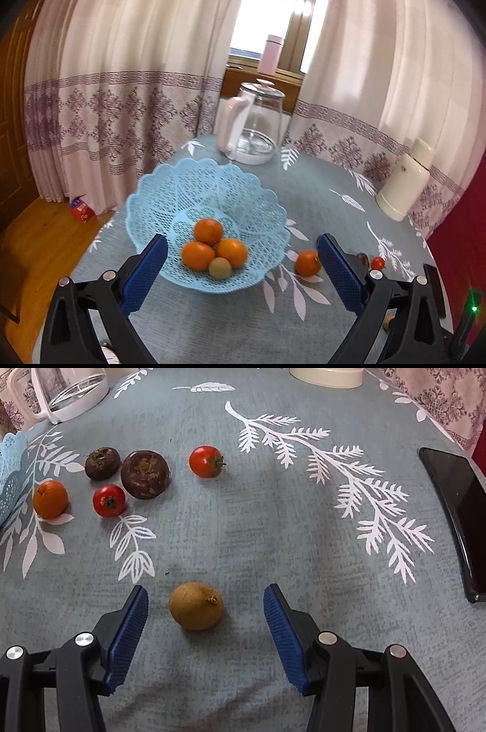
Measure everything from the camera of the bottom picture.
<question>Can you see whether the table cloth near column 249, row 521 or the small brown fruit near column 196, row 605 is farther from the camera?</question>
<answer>table cloth</answer>
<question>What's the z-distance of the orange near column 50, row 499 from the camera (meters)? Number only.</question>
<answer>0.212</answer>
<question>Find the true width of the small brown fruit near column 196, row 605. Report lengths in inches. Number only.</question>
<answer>1.1</answer>
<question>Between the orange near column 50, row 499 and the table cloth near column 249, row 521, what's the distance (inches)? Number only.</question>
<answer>7.4</answer>
